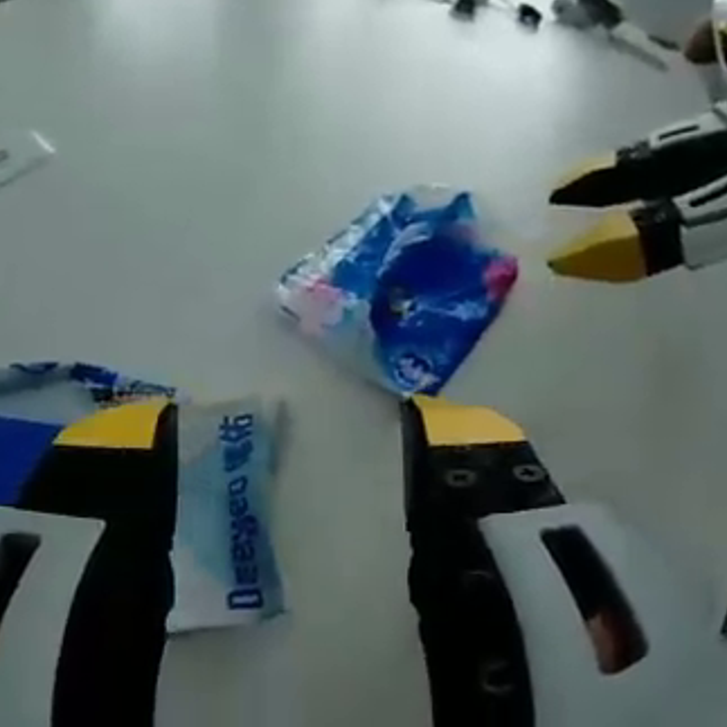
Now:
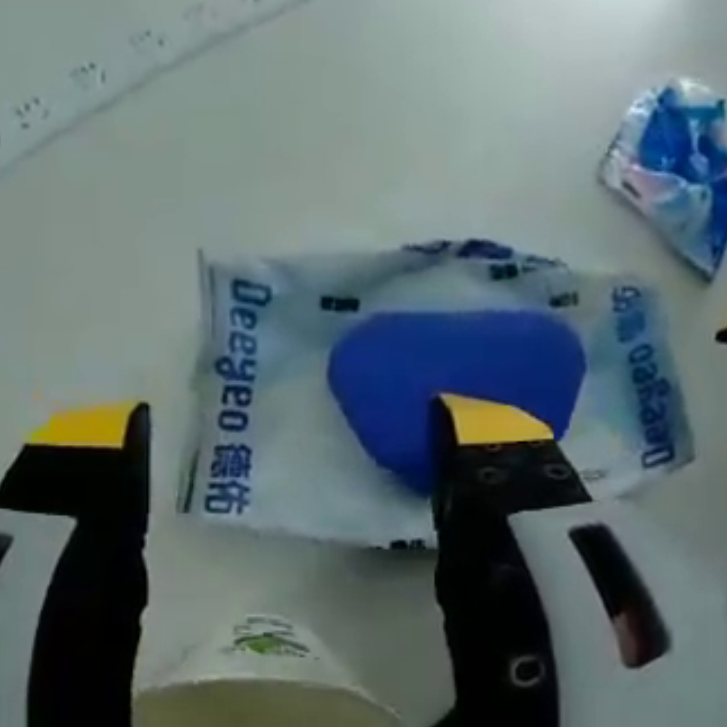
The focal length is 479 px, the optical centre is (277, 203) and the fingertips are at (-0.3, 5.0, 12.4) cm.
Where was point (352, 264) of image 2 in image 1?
out of view
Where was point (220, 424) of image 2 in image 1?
out of view
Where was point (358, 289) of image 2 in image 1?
out of view
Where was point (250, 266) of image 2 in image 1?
out of view
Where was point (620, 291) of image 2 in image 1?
[232, 420]
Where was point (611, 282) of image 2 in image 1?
[223, 410]
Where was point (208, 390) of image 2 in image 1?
out of view
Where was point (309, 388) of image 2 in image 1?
out of view
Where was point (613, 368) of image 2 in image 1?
[211, 497]
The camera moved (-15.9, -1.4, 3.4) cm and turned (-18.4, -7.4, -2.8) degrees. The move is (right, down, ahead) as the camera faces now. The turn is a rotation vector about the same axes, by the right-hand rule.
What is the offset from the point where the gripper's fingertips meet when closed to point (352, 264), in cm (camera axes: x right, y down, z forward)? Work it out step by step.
Match in image 1: out of view, so can't triangulate
Estimated depth ~ 19.2 cm
Right of the camera = (x - centre x) * depth / focal length = (352 - 277) * 19.2 / 479 = 3.0 cm
Down from the camera = (y - centre y) * depth / focal length = (264 - 203) * 19.2 / 479 = 2.4 cm
Offset = (right, down, depth) - fingertips = (3.0, 2.4, 19.2) - (-0.3, 5.0, 12.4) = (3.3, -2.6, 6.8) cm
Is that point where the fingertips would close? no
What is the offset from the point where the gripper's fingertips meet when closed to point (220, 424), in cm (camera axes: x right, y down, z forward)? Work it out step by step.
Match in image 1: out of view, so can't triangulate
Estimated depth ~ 15.5 cm
Right of the camera ~ -2.0 cm
Down from the camera ~ 7.8 cm
Offset = (right, down, depth) - fingertips = (-2.0, 7.8, 15.5) - (-0.3, 5.0, 12.4) = (-1.7, 2.8, 3.1) cm
Is that point where the fingertips would close? no
